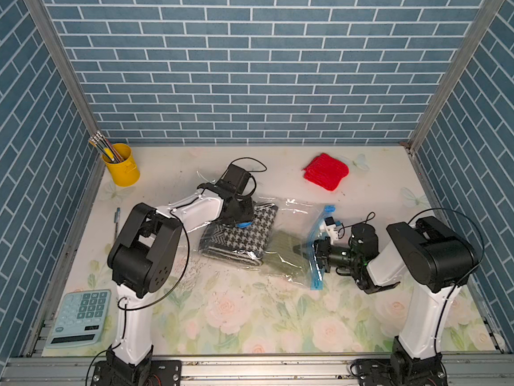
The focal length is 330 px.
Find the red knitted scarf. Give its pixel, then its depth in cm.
(325, 171), 110.2 cm
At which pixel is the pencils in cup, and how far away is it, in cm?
(99, 141), 101.8 cm
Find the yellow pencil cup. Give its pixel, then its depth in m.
(125, 173), 1.057 m
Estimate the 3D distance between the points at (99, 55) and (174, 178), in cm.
44.4
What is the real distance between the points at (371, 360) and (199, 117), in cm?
88.7
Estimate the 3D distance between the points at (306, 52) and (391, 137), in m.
0.523
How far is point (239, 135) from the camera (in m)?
1.239
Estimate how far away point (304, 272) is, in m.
0.865
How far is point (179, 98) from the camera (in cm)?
110.2
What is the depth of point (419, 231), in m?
0.636
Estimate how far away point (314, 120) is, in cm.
118.6
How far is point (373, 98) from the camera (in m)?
1.107
